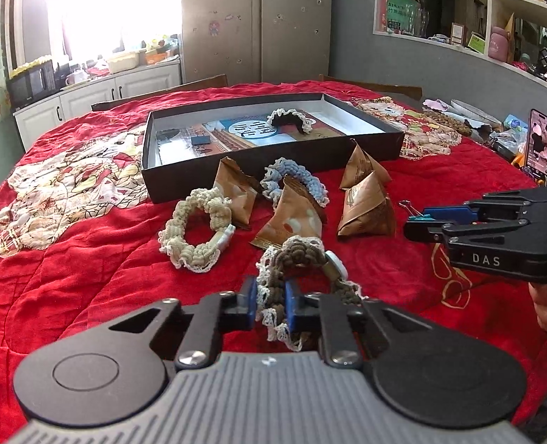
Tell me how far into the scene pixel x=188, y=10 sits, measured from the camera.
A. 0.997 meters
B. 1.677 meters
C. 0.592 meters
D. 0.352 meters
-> A
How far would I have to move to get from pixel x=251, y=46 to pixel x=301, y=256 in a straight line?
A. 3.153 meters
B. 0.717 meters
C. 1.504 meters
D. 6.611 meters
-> C
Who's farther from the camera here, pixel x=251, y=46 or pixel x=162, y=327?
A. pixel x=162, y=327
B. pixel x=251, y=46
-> B
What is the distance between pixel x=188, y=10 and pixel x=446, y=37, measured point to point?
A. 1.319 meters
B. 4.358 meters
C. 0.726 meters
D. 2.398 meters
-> A
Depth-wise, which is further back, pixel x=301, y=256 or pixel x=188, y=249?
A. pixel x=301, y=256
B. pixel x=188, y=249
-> B
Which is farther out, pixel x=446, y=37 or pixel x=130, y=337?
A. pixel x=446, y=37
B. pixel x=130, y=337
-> A
